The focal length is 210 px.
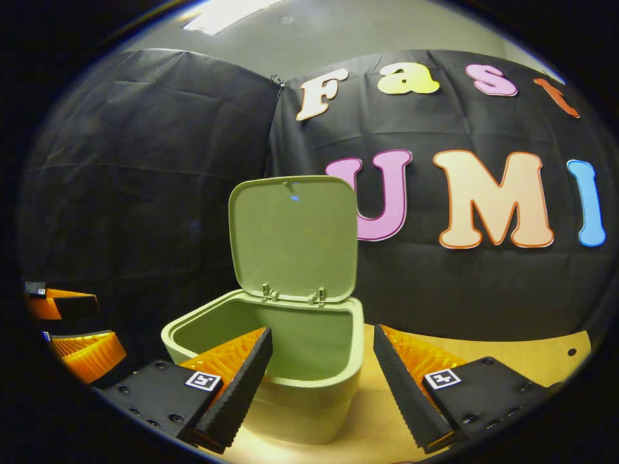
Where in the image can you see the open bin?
(324, 380)

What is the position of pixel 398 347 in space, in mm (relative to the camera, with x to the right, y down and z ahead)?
(55, 84, 103)

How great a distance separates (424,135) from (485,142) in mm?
194

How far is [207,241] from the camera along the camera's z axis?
2.182 feet

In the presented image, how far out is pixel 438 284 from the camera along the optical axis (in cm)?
46.5

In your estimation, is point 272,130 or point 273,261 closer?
point 273,261

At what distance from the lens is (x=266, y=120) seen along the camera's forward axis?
2.755ft

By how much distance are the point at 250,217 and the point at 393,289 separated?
46.9 cm

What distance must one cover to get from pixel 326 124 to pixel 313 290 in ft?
2.275

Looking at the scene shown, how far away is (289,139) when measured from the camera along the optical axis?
78.6 centimetres

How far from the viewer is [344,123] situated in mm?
641

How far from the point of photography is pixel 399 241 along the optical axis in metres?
0.534

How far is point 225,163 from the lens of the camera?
712mm

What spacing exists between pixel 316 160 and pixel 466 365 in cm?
74.8

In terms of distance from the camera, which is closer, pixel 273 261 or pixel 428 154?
pixel 273 261

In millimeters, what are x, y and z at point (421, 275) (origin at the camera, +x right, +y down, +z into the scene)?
(307, 135, 496)

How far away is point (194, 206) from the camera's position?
629 mm
